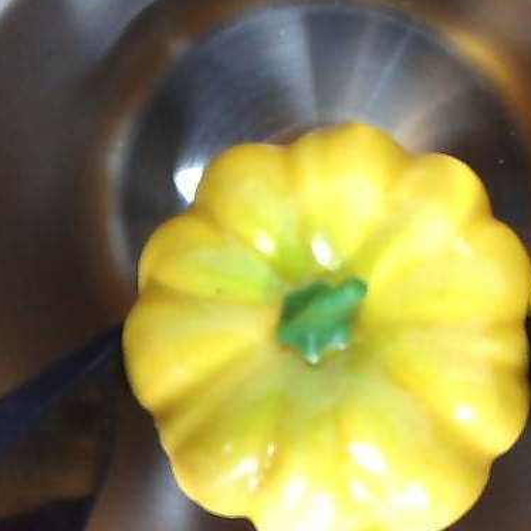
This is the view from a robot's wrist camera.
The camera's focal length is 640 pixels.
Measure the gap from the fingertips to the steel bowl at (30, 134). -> 3in
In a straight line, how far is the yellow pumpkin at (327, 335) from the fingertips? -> 1in
